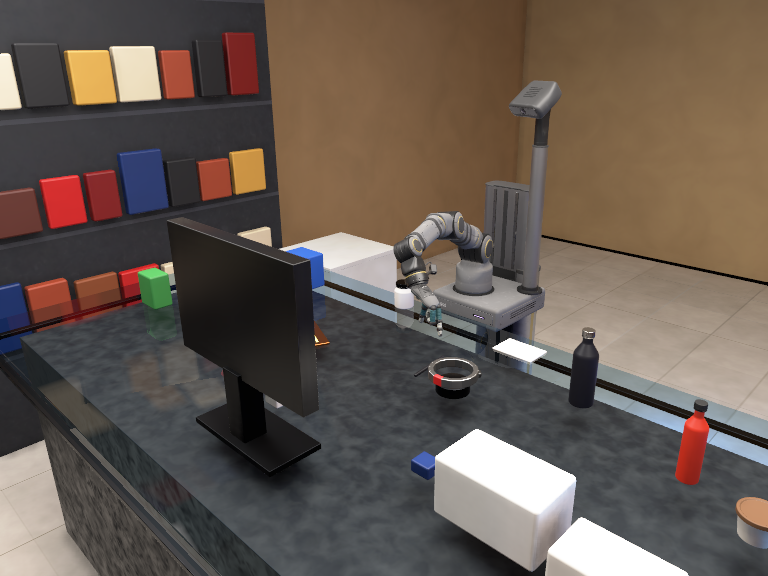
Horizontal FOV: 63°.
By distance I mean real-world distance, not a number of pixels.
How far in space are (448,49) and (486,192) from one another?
121.76 inches

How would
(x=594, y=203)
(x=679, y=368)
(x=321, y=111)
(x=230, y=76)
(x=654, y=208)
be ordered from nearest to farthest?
(x=230, y=76), (x=679, y=368), (x=321, y=111), (x=654, y=208), (x=594, y=203)

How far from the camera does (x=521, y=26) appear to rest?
559.1 centimetres

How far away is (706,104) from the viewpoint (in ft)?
15.610

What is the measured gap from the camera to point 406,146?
16.087 ft

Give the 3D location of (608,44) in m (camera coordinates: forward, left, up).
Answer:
(5.159, -1.866, 2.024)

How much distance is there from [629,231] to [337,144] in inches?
108.35

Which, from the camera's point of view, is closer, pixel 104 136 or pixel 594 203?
pixel 104 136

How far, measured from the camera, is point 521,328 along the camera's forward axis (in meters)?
2.359

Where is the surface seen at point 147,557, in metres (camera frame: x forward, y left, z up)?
(1.688, 0.643, -0.733)

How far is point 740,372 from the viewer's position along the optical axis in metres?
3.464

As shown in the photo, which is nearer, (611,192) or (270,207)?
(270,207)

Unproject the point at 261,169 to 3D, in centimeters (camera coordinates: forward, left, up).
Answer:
(340.4, 67.2, 65.0)

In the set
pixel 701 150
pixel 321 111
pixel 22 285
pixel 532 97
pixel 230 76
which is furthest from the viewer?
pixel 701 150

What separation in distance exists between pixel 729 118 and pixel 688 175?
1.675ft

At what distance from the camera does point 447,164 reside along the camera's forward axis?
17.451 feet

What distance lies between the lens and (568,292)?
4637mm

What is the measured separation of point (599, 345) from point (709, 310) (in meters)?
1.064

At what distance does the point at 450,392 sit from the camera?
5.133 feet

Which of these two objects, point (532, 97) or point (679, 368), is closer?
point (532, 97)

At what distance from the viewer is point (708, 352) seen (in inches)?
145.50

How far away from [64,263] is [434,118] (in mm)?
3180

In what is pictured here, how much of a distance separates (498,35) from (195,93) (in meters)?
3.262
